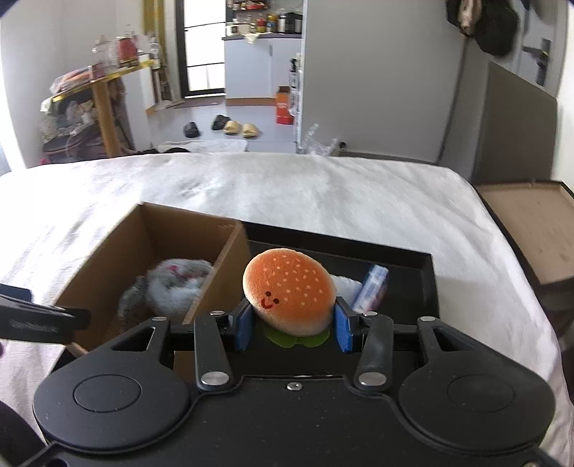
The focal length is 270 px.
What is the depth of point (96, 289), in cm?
22.0
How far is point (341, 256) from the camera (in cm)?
34.1
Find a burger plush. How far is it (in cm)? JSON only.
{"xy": [288, 291], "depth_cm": 11.0}
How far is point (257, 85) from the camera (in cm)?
212.5
